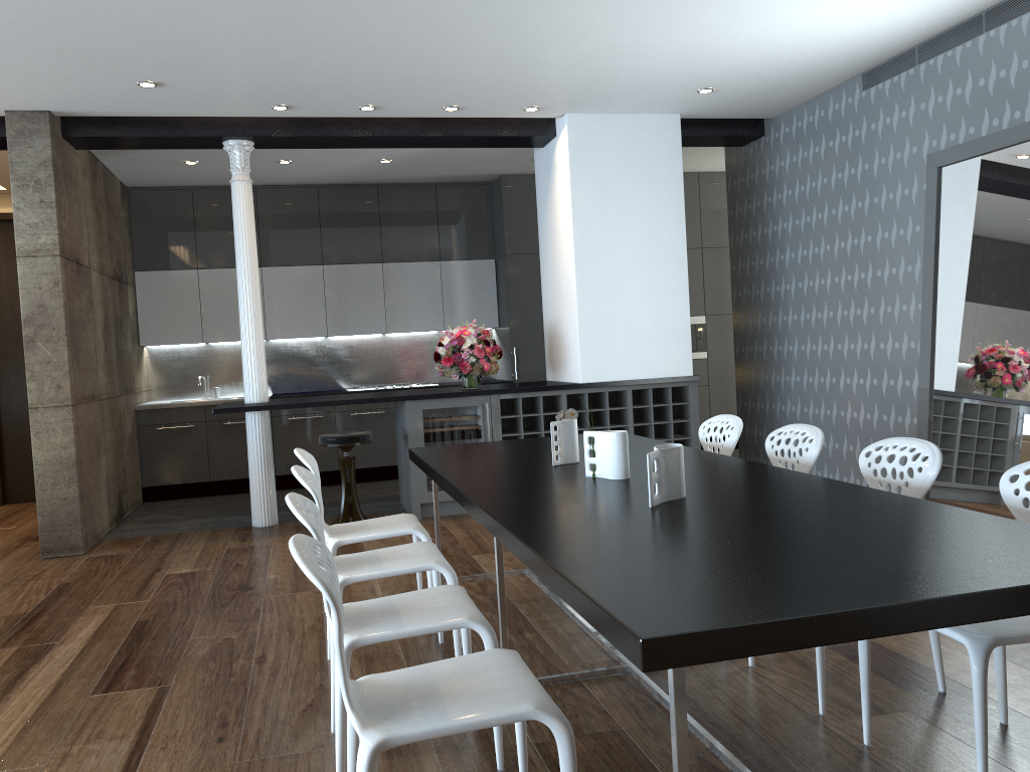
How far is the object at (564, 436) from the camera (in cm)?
382.4
